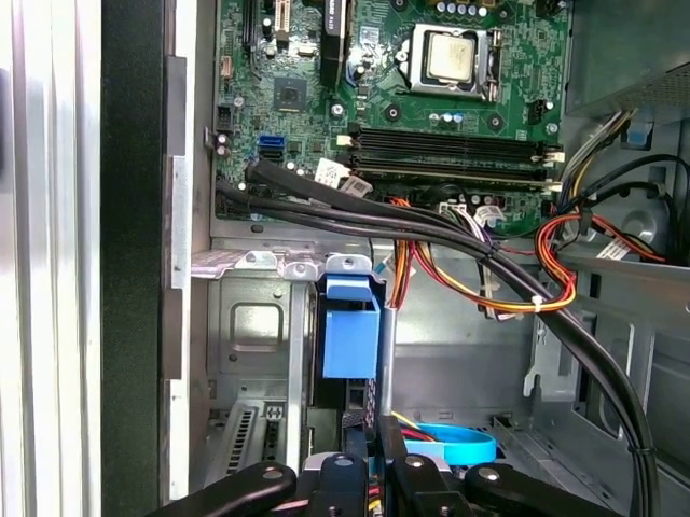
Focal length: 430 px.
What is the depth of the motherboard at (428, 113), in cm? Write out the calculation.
True size ≈ 24.6 cm
Opposite edges: (214, 107), (560, 117)
Size in pixels = √((560 − 214)² + (117 − 107)²) = 346 px
Distance from the camera = focal length × true size ÷ size in pixels = 430 × 24.6 ÷ 346 = 30.6 cm
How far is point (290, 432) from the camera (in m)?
0.17
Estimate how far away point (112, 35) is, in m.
0.13
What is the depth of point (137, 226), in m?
0.14
